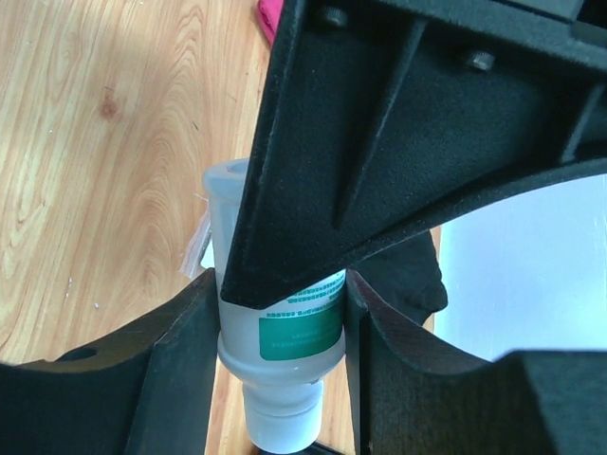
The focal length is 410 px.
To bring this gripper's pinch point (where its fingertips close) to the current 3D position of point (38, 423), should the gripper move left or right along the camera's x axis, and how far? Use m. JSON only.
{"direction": "left", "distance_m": 0.024}

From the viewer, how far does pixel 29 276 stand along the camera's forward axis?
258mm

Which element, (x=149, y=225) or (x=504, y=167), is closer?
(x=504, y=167)

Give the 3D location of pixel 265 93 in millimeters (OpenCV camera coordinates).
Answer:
(-8, -27, 80)

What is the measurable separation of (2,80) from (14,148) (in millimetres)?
43

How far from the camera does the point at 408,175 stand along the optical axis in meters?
0.091

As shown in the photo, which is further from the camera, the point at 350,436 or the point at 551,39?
the point at 350,436

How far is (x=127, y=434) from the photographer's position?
0.211ft

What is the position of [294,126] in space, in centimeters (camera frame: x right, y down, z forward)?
(-0.2, -2.1, 8.7)

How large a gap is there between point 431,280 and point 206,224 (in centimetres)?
37.7

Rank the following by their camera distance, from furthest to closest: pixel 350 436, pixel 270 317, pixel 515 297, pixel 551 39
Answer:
pixel 515 297
pixel 350 436
pixel 270 317
pixel 551 39

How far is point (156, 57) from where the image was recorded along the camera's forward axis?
328 mm

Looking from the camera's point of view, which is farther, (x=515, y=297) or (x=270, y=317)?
(x=515, y=297)

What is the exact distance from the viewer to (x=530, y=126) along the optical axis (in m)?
0.084

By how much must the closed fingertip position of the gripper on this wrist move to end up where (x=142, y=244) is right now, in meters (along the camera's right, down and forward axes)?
(-0.118, -0.006, 0.166)

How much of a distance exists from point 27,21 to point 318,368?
11.40 inches

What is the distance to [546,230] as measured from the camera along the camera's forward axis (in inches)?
25.05

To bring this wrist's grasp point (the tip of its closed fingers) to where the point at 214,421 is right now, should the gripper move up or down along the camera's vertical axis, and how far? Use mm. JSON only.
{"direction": "down", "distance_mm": 153}

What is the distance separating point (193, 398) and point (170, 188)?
25.7cm

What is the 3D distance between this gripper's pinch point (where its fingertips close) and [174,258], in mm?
210

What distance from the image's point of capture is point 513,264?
65.6cm

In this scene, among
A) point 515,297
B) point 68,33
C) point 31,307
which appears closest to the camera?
point 31,307

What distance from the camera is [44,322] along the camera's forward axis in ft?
0.864

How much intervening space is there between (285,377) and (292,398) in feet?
0.044

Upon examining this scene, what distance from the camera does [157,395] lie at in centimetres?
7.7

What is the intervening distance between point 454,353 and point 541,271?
650 mm

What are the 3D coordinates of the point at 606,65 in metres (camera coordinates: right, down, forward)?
(0.053, -0.028, 0.071)
